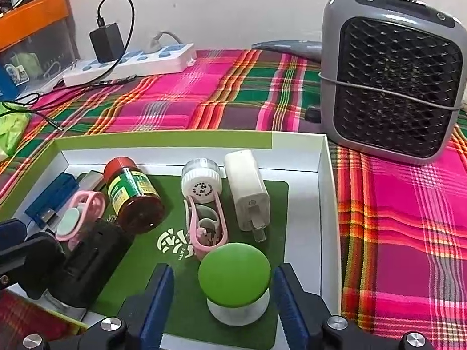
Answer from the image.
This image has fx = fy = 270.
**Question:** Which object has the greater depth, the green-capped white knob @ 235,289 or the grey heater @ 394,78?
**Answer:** In terms of distance to the camera, between the green-capped white knob @ 235,289 and the grey heater @ 394,78 the larger belongs to the grey heater.

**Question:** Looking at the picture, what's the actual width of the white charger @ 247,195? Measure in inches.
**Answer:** For the white charger @ 247,195, the width is 0.8 inches.

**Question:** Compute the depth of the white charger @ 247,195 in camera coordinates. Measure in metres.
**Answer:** The distance from the camera to the white charger @ 247,195 is 0.147 metres.

